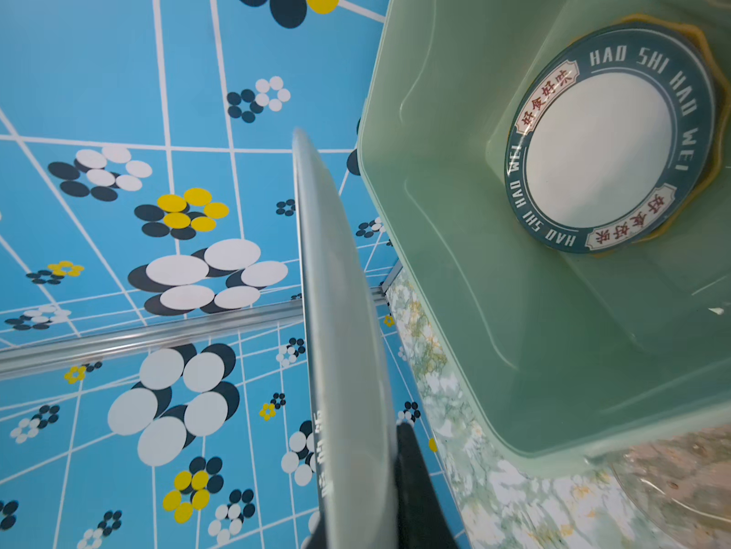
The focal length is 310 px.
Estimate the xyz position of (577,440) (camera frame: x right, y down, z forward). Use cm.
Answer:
(12.0, 8.8, 17.2)

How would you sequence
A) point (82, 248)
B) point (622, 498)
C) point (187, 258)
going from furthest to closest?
point (187, 258), point (82, 248), point (622, 498)

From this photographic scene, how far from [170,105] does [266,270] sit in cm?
34.5

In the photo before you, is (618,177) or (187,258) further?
(187,258)

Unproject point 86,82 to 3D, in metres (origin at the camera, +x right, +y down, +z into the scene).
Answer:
(-0.255, -0.164, 0.285)

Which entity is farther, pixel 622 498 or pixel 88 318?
pixel 88 318

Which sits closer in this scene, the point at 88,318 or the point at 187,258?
the point at 187,258

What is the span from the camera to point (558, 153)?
0.319 m

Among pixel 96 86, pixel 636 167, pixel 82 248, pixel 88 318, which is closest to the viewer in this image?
pixel 636 167

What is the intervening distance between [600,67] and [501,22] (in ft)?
0.362

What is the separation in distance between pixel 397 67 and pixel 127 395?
0.720m

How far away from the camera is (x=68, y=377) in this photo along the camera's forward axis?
606 mm

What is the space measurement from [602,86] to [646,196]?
0.104 m

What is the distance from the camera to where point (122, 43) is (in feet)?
0.877

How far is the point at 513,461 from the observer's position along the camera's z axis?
210mm

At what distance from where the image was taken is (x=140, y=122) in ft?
1.070

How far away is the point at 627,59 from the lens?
0.802 ft

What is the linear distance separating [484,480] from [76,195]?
71.4 cm

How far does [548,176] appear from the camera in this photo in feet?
1.088

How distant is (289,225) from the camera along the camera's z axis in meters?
0.537

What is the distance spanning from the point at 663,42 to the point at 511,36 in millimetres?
150

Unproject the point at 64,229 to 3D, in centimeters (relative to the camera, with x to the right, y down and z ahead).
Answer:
(-38.9, -5.5, 40.9)

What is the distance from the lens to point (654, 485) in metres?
0.299
